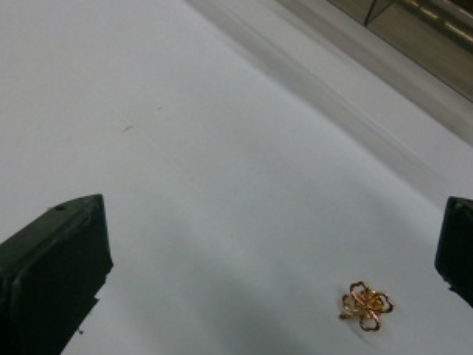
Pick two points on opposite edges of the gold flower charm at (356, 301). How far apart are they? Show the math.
Real size ≈ 1.6 cm
Endpoints: (343, 295), (380, 314)
Size in the image = √((380 - 343)² + (314 - 295)²) = 42 px
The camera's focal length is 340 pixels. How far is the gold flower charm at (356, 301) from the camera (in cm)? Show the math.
Distance from the camera = focal length · real size / size in the image = 340 · 1.6 / 42 = 13.0 cm
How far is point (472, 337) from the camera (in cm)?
13.6
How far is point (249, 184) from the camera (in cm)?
15.8
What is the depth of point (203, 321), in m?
0.135
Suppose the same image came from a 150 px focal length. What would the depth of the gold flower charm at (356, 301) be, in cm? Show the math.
Distance from the camera = focal length · real size / size in the image = 150 · 1.6 / 42 = 5.7 cm
